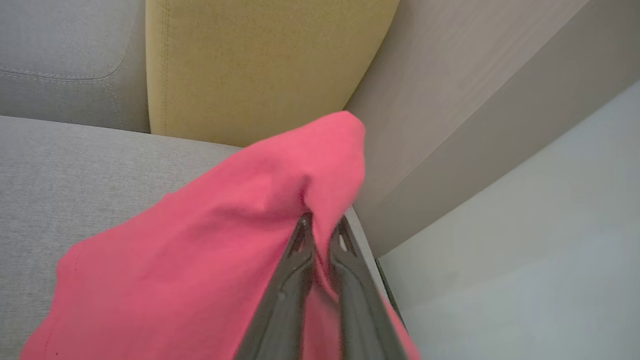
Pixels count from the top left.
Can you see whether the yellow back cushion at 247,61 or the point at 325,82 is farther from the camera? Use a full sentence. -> Comparing the yellow back cushion at 247,61 with the point at 325,82, the object at greater depth is the point at 325,82.
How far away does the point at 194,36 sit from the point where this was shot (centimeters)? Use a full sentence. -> The distance from the camera to the point at 194,36 is 30.2 cm.
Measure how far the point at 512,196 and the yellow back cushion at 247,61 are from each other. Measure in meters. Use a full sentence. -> The estimated distance from the yellow back cushion at 247,61 to the point at 512,196 is 0.418 m.
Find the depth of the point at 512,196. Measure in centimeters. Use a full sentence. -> Looking through the camera, the point at 512,196 is about 36.9 cm away.
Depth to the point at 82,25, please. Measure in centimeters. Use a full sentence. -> The camera is separated from the point at 82,25 by 39.8 cm.
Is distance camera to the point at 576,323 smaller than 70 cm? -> yes
